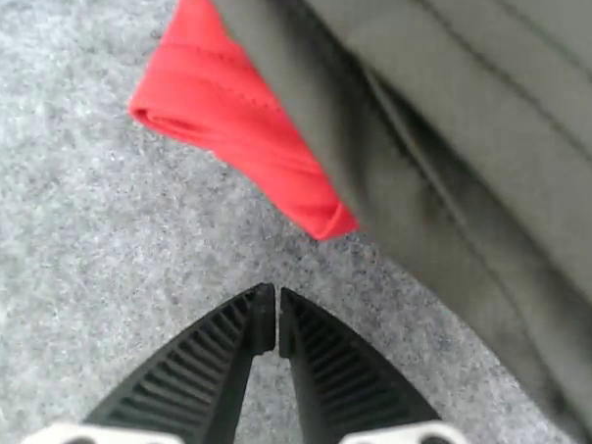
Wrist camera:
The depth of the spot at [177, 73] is 9.6 cm.
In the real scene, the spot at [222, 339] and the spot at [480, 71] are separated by 9.1 cm, point to point.
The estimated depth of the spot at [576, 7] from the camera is 11.2 cm.
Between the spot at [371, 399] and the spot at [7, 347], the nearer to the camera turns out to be the spot at [371, 399].
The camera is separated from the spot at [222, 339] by 10.5 cm.
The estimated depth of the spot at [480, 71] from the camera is 10.9 cm.
